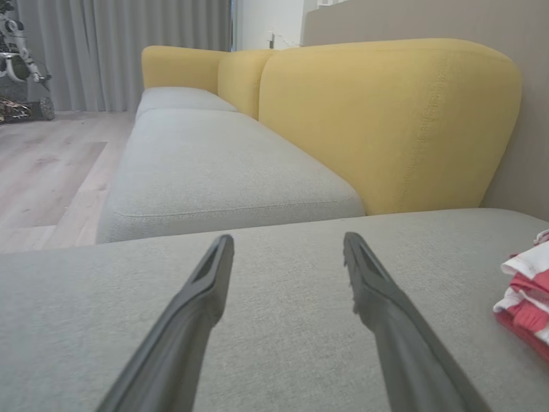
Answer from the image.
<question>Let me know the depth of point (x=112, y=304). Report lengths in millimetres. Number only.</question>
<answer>249</answer>
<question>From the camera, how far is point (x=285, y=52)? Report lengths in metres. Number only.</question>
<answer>1.253</answer>
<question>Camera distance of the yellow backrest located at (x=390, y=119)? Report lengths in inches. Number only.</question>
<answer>24.4</answer>
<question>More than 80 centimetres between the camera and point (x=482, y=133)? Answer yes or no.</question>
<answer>No</answer>
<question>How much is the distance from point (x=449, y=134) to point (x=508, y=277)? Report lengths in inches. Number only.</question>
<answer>13.7</answer>
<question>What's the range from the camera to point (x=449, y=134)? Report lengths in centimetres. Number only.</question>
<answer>55.9</answer>
